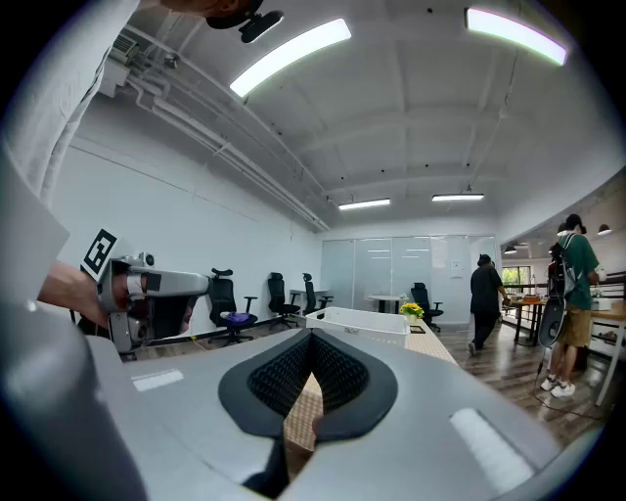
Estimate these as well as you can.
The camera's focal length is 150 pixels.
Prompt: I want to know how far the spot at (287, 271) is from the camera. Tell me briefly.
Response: Roughly 11.8ft.

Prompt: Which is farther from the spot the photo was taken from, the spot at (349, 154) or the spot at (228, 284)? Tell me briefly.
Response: The spot at (349, 154) sits farther back.

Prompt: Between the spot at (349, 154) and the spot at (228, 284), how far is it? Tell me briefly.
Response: That's roughly 11.4ft.

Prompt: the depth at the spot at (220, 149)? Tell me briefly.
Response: The spot at (220, 149) sits about 5.2ft away.

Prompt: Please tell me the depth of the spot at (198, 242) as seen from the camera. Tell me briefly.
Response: 6.2ft.

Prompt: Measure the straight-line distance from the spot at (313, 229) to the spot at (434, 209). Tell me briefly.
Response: Looks like 12.2ft.

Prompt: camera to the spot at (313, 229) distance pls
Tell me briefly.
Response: 15.8ft or so.

